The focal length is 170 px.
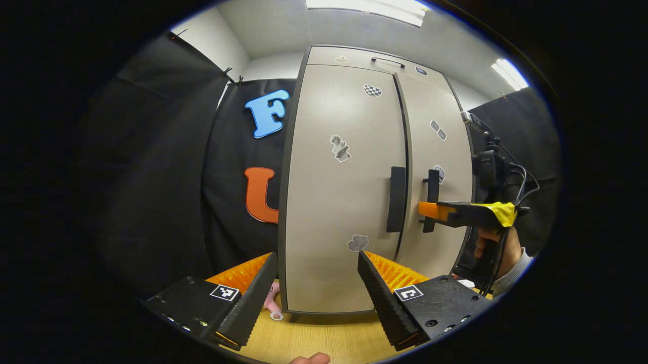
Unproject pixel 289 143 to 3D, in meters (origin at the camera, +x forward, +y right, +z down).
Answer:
(0.176, -0.038, -0.052)

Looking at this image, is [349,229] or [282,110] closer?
[349,229]

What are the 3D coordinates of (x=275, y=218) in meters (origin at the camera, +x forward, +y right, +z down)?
(0.500, -0.155, 0.125)

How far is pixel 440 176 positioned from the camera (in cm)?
17.5

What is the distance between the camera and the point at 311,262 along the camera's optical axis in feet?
0.56

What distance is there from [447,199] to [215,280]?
268 mm

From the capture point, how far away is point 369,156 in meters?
0.18

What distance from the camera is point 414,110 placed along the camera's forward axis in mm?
181

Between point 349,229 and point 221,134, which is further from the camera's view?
point 221,134

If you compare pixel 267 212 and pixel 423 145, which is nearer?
pixel 423 145

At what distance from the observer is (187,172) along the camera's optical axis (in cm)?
39.2

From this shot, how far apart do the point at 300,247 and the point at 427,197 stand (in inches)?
6.60

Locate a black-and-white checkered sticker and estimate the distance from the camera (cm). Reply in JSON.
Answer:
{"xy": [373, 90], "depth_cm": 18.3}

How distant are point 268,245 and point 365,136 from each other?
48.9 cm

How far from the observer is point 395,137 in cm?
17.8

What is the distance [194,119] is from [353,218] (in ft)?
1.92

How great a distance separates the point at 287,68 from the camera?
1.769 feet

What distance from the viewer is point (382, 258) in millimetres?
122
